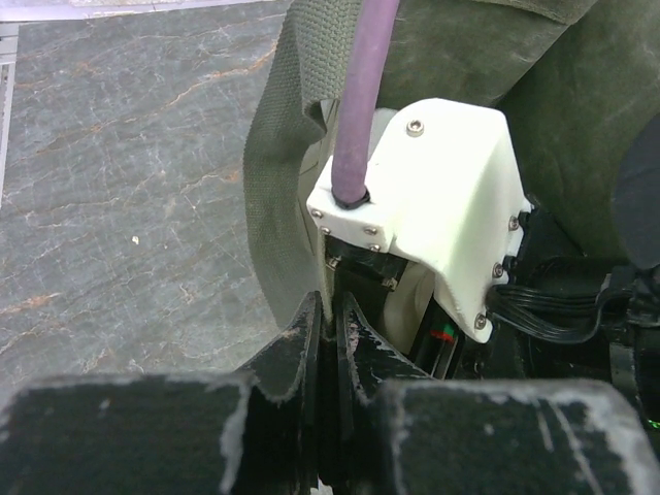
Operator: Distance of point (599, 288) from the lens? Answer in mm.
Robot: ~131 mm
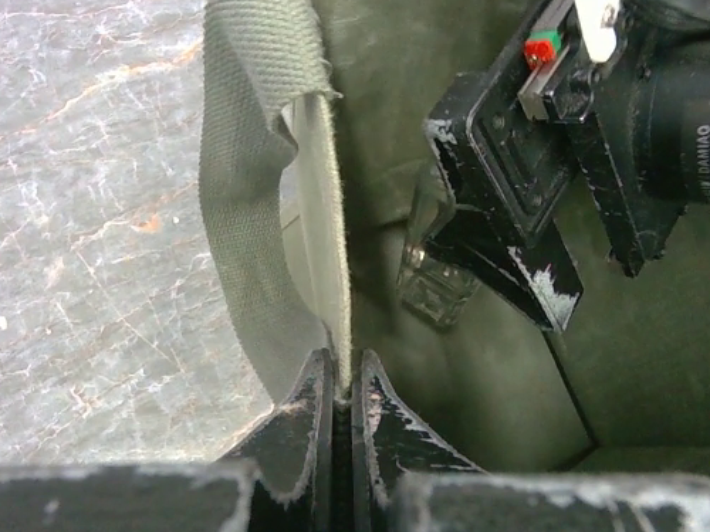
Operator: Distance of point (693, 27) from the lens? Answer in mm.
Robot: ~144 mm
